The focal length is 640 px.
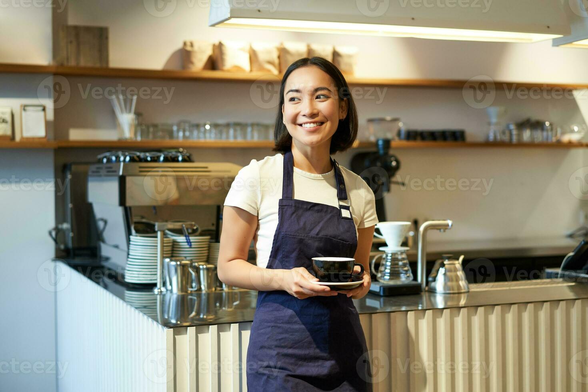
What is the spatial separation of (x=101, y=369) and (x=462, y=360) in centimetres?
145

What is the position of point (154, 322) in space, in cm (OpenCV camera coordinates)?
(-42, 38, 195)

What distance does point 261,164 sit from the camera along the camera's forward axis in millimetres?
1658

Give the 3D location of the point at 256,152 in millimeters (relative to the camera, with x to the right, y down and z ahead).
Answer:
(-282, -327, 4781)

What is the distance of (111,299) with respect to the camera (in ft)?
8.20

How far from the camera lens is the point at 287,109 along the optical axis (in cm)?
163

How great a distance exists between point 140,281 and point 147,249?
0.14m

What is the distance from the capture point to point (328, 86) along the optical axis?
5.34ft

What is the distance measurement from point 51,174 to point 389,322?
8.59 ft

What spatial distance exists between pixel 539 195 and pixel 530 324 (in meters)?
3.66

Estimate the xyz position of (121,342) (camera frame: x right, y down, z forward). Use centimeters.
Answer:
(-64, 54, 236)

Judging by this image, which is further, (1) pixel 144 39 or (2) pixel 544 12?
(1) pixel 144 39

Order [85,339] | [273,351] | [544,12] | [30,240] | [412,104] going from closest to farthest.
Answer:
1. [273,351]
2. [544,12]
3. [85,339]
4. [30,240]
5. [412,104]

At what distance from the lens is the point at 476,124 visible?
5406mm

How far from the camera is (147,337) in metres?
2.03

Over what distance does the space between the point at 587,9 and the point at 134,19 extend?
308 cm

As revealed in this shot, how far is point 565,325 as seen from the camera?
239 cm

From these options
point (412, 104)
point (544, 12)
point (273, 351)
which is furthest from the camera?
point (412, 104)

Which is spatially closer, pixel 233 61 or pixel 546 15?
pixel 546 15

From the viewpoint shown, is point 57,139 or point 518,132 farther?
point 518,132

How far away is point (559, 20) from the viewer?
7.95ft

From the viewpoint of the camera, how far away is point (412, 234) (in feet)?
8.25

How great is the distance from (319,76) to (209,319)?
83 cm
